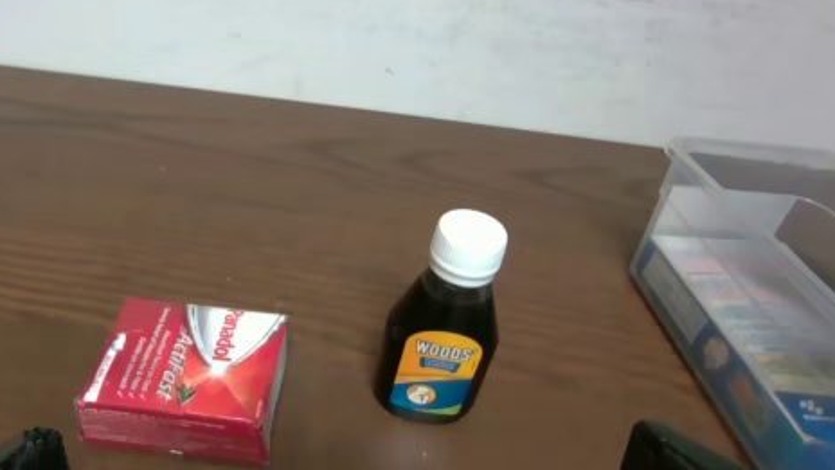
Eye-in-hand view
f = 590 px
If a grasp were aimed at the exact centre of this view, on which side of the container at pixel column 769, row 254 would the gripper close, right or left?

Left.

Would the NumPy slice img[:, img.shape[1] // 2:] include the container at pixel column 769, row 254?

Yes.

